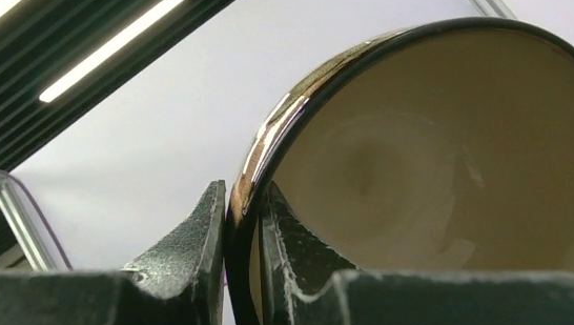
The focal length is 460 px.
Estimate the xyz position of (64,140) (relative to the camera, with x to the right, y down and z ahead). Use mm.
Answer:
(-480, -47, 940)

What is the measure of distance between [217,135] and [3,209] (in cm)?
48.8

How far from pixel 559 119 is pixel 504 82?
2.2 cm

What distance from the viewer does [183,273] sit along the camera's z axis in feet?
0.245

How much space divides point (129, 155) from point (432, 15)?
0.655m

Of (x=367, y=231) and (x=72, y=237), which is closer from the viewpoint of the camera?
(x=367, y=231)

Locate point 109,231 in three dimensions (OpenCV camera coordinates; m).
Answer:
(-0.367, 0.144, 0.920)

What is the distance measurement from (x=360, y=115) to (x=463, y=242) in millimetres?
66

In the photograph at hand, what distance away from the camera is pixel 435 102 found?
164mm

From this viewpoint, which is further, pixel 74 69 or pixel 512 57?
pixel 74 69

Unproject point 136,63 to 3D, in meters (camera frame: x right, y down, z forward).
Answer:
(-1.017, -0.665, 2.952)

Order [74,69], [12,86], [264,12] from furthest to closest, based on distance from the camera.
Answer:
[74,69]
[12,86]
[264,12]

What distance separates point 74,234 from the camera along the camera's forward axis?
93.0 cm

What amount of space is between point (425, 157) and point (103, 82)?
304.3cm

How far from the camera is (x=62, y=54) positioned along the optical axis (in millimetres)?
2420

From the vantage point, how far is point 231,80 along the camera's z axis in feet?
2.951

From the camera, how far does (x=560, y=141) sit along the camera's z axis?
158mm

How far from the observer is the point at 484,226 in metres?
0.181

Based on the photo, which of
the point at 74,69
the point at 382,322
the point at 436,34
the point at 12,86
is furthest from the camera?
the point at 74,69

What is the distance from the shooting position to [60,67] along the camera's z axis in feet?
8.252

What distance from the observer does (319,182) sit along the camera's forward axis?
0.173m

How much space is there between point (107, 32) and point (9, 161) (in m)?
1.188

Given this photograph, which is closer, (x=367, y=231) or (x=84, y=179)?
(x=367, y=231)
